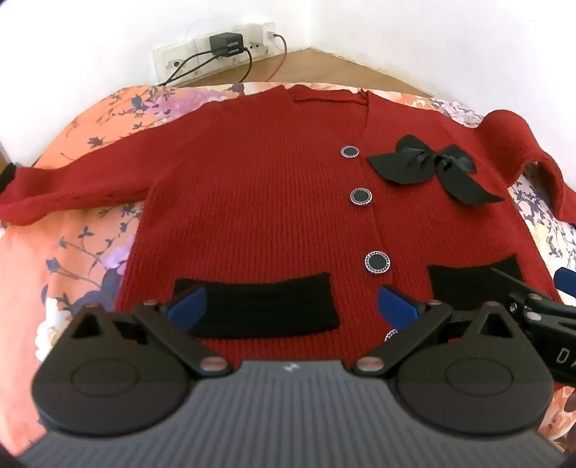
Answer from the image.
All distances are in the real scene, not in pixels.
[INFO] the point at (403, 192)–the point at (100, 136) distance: 43.7 cm
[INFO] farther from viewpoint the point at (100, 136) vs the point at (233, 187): The point at (100, 136)
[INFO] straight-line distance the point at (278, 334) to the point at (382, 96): 42.6 cm
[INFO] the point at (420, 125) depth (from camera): 36.1 cm
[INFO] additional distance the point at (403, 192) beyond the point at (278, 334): 9.8 cm
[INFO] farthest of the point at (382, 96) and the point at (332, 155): The point at (382, 96)
